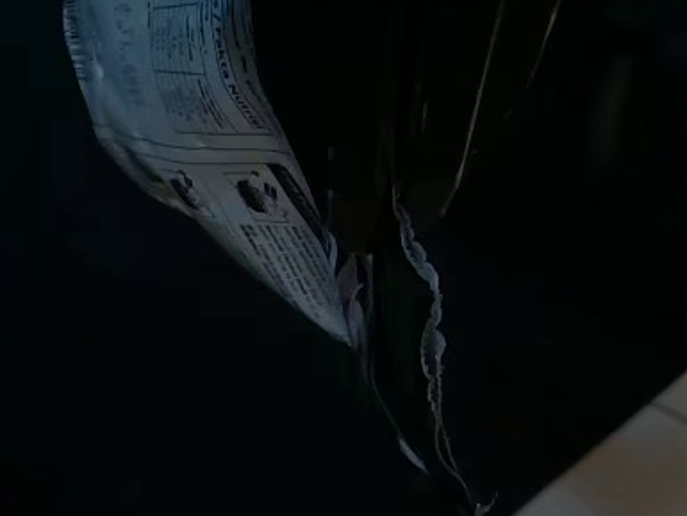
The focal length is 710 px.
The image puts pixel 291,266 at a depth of 14 cm.
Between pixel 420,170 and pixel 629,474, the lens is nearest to pixel 420,170.
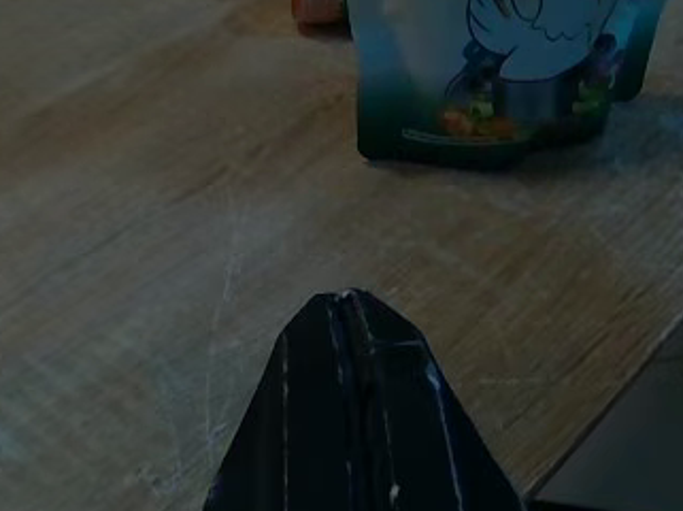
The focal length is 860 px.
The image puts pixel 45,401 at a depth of 24 cm.
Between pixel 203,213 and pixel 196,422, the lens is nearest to pixel 196,422.
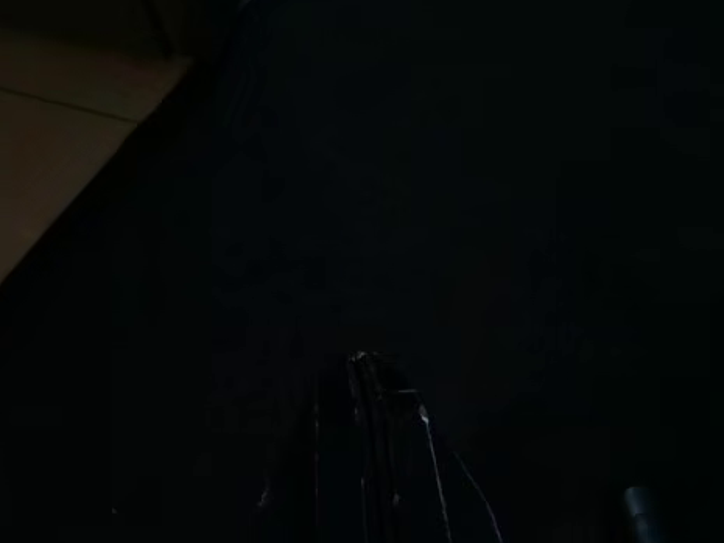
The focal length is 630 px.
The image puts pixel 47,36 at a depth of 80 cm.
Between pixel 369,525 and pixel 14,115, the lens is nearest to pixel 369,525.
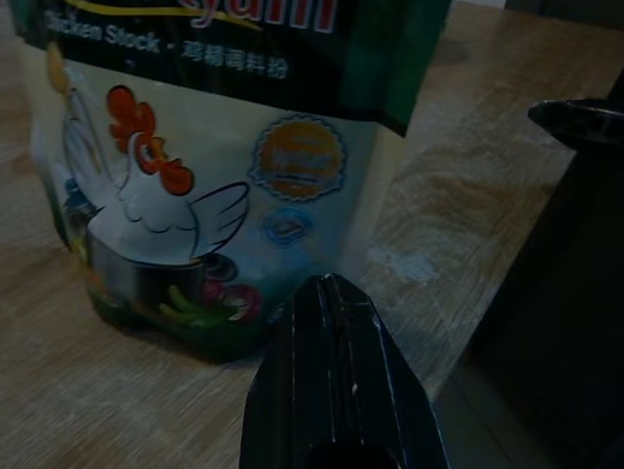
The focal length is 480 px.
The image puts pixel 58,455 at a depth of 13 cm.
